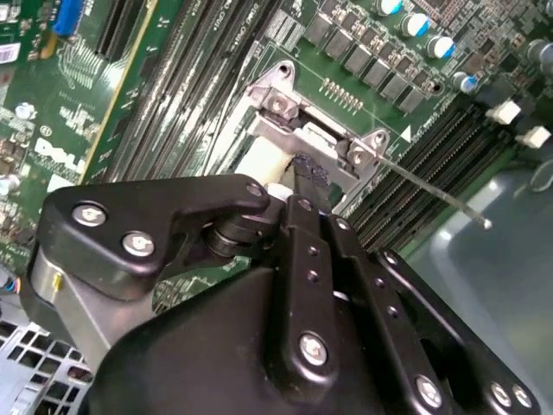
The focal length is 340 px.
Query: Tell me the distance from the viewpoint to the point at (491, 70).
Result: Measured from the camera, the point at (491, 70) is 149mm away.
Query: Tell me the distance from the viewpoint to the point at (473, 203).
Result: Measured from the camera, the point at (473, 203) is 181mm away.
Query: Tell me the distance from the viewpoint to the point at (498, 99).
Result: Measured from the camera, the point at (498, 99) is 139mm away.
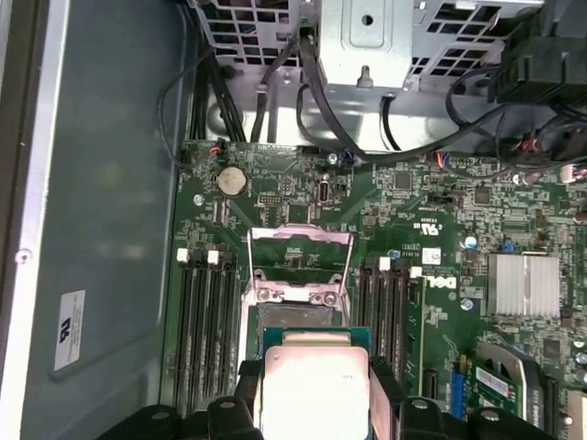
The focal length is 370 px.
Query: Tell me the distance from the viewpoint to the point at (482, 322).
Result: Measured from the camera, the point at (482, 322) is 258mm away.
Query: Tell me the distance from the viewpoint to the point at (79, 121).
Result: Measured from the camera, the point at (79, 121) is 150mm away.
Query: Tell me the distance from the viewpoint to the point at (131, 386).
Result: Measured from the camera, the point at (131, 386) is 214mm away.
